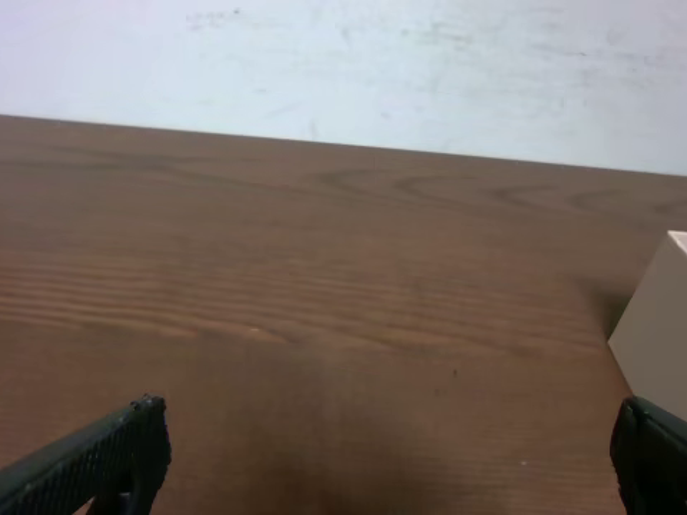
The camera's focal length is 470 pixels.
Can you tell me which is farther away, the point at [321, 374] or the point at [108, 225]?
the point at [108, 225]
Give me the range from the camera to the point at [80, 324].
33.1 centimeters
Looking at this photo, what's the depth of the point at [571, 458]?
25.8 centimeters
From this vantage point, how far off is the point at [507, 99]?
54.9 centimeters
